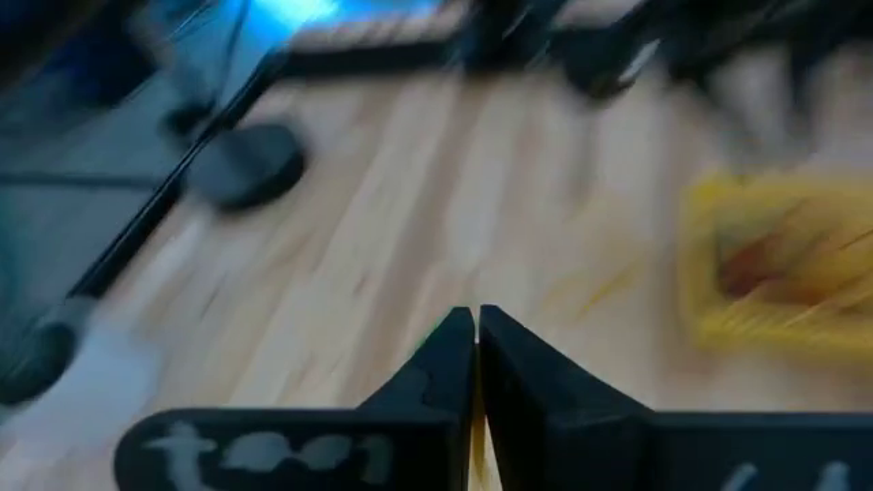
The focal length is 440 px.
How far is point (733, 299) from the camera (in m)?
0.294
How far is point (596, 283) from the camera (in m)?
0.341
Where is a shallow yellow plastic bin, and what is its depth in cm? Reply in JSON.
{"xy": [774, 251], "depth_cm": 30.0}
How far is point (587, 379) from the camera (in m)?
0.069
